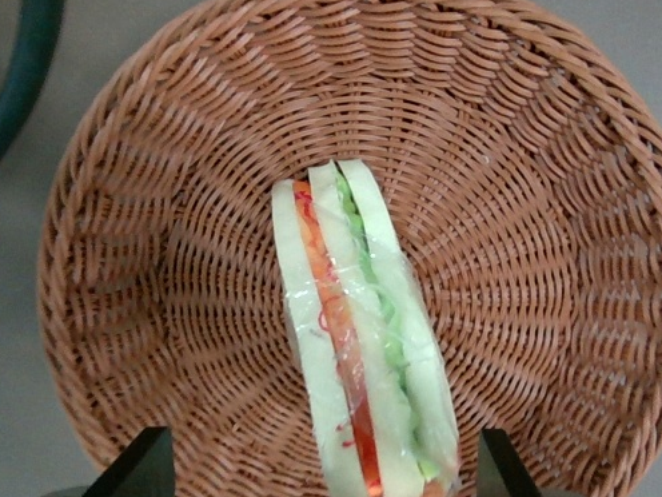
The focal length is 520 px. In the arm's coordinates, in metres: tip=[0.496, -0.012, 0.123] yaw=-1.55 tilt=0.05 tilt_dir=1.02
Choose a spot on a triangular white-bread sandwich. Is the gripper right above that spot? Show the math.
Triangular white-bread sandwich: pixel (371, 364)
Going straight down, the gripper lands at: (332, 423)
Gap right in the picture ≈ 0.012 m
Gap up in the picture ≈ 0.017 m
Picture right, in the arm's axes = (cos(yaw), sin(yaw)) = (cos(-1.55), sin(-1.55)) = (0.021, -1.000)
Picture up, in the arm's axes = (-sin(yaw), cos(yaw)) = (1.000, 0.021)
Move = gap right × picture right + gap up × picture up = 0.012 × (0.021, -1.000) + 0.017 × (1.000, 0.021) = (0.017, -0.012) m
New position = tip + move = (0.496, -0.012) + (0.017, -0.012) = (0.513, -0.024) m
Distance to move = √(0.017² + (-0.012)²) = 0.021 m
Lined up (within 0.02 m)? 0.021 ≥ 0.02, so no
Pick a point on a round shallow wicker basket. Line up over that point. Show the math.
Round shallow wicker basket: pixel (531, 177)
Going straight down, the gripper lands at: (332, 423)
Gap right in the picture ≈ 0.090 m
Gap up in the picture ≈ 0.084 m
Picture right, in the arm's axes = (cos(yaw), sin(yaw)) = (cos(-1.55), sin(-1.55)) = (0.021, -1.000)
Picture up, in the arm's axes = (-sin(yaw), cos(yaw)) = (1.000, 0.021)
Move = gap right × picture right + gap up × picture up = 0.090 × (0.021, -1.000) + 0.084 × (1.000, 0.021) = (0.086, -0.088) m
New position = tip + move = (0.496, -0.012) + (0.086, -0.088) = (0.582, -0.100) m
Distance to move = √(0.086² + (-0.088)²) = 0.123 m
Lined up to begin with (within 0.02 m)? 0.123 ≥ 0.02, so no
